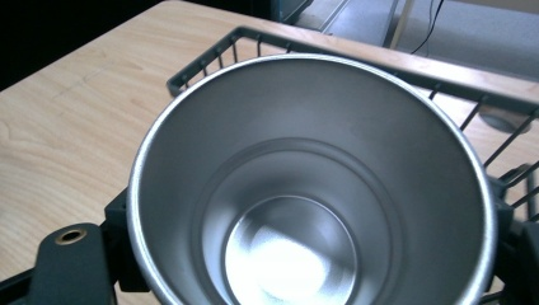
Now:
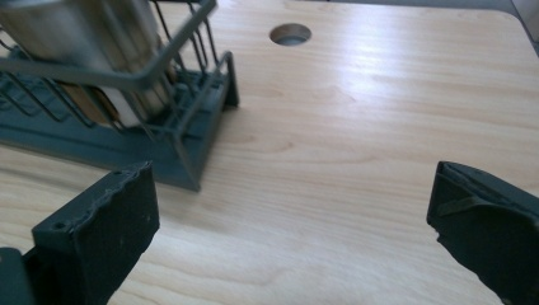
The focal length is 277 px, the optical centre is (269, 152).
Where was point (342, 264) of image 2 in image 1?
out of view
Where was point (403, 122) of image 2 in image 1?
out of view
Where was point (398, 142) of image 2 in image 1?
out of view
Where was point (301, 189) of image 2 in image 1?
out of view
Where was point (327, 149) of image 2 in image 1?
out of view
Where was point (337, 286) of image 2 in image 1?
out of view
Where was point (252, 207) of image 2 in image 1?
out of view
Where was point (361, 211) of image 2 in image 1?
out of view
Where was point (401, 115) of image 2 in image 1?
out of view
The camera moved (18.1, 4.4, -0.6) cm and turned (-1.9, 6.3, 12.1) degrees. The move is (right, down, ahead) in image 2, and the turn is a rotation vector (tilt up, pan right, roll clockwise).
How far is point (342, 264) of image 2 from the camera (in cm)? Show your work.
Same point in image 1: out of view, so can't triangulate
Depth by eye ≈ 16.8 cm
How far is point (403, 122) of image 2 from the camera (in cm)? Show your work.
Same point in image 1: out of view, so can't triangulate
Depth by eye ≈ 23.2 cm
